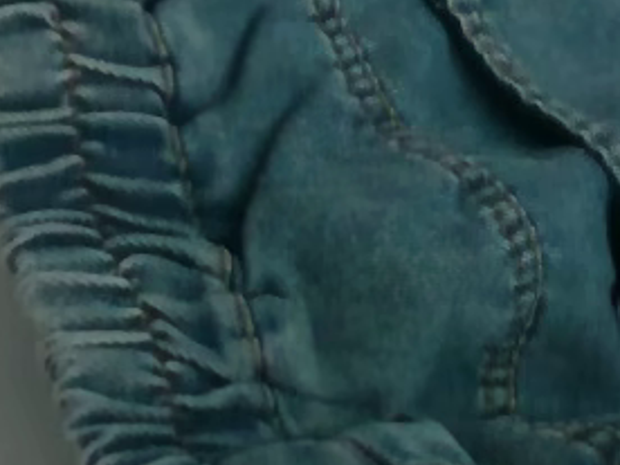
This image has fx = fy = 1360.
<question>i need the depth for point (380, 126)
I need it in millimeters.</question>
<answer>304 mm or so.</answer>
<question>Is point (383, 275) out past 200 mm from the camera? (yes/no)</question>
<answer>Yes</answer>
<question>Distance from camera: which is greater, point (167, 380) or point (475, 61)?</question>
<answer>Point (475, 61) lies farther out.</answer>
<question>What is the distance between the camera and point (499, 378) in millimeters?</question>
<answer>It's 282 mm away.</answer>
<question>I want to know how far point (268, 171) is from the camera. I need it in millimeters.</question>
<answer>Somewhere near 278 mm.</answer>
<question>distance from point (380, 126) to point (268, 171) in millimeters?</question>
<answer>Roughly 37 mm in a straight line.</answer>
